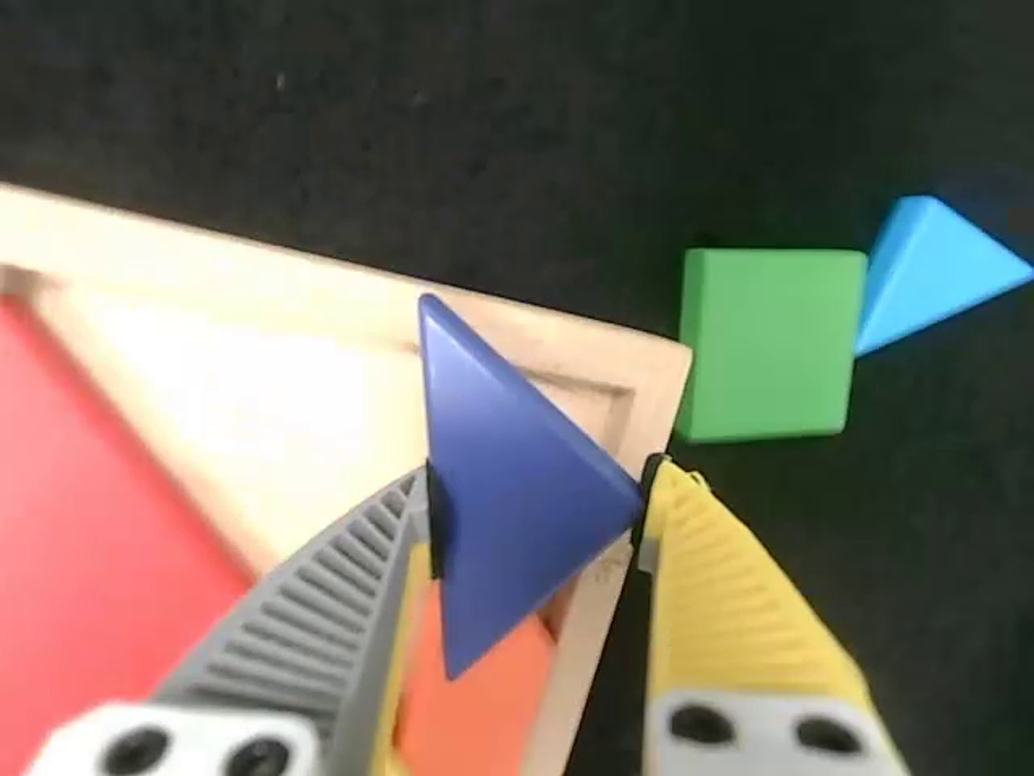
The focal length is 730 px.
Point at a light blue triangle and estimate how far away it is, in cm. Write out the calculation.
Pixel: (929, 275)
Endpoints: (897, 204), (947, 318)
Apparent size = √((947 - 897)² + (318 - 204)²) = 124 px
Actual size ≈ 2.6 cm
Depth = focal length × actual size / apparent size = 730 × 2.6 / 124 = 15.3 cm
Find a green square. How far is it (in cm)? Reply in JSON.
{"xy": [768, 340], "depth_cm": 14.0}
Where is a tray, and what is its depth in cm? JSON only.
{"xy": [309, 291], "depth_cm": 11.5}
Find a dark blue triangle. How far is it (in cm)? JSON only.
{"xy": [503, 493], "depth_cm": 11.8}
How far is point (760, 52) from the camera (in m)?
0.14
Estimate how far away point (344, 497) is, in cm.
13.0
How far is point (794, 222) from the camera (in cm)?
14.7
